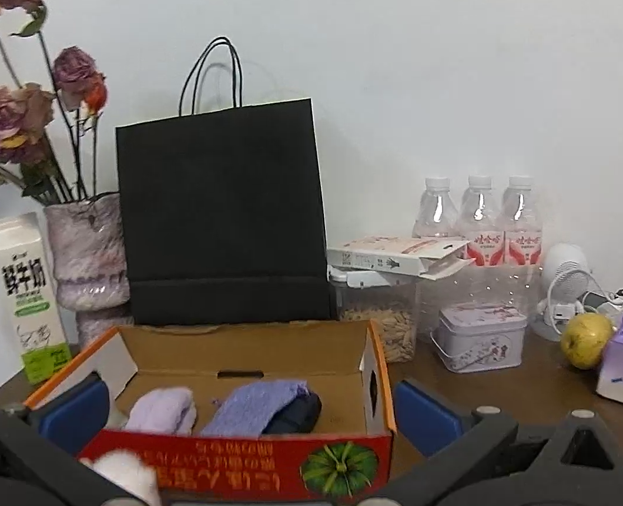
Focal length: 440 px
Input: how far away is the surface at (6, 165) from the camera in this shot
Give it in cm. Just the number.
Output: 50.1
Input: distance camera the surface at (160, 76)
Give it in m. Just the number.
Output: 0.571
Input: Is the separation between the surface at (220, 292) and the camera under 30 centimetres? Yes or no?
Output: No.
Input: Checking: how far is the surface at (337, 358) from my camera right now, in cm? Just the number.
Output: 51.5
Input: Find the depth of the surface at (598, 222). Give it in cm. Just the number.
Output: 58.1
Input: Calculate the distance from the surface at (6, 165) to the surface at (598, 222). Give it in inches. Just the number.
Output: 35.0
